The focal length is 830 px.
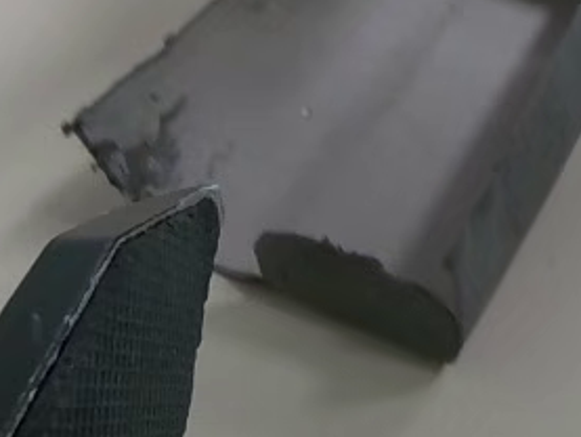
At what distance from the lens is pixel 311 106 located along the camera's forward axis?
10.40 inches

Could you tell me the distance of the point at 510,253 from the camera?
0.687ft

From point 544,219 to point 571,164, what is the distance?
0.88 inches

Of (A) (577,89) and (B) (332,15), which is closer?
(A) (577,89)

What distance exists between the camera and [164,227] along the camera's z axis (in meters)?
0.090

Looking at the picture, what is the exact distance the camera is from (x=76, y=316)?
7.2 centimetres

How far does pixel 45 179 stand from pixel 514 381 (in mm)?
150

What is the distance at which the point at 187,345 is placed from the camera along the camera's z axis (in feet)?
0.309

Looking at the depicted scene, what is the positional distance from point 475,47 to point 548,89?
0.240 ft

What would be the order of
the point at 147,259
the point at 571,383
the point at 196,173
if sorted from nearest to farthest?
1. the point at 147,259
2. the point at 571,383
3. the point at 196,173

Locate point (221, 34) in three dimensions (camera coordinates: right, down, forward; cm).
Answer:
(-2.0, -5.5, 25.2)

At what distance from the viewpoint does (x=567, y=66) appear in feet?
0.685

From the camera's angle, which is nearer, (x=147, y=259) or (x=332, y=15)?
(x=147, y=259)

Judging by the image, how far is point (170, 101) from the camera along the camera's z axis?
0.780 ft

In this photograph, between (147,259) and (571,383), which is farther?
(571,383)

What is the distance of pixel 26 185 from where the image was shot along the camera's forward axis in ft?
0.849

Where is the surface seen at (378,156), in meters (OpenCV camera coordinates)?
(0.027, -0.018, 0.246)

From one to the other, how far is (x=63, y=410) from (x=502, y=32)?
23.4cm

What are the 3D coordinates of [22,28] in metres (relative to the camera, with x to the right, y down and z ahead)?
(-0.095, -0.069, 0.310)

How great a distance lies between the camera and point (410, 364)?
199mm

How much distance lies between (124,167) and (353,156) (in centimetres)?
6.6

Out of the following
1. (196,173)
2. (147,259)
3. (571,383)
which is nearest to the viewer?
(147,259)

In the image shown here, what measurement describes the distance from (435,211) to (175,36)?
8.9cm
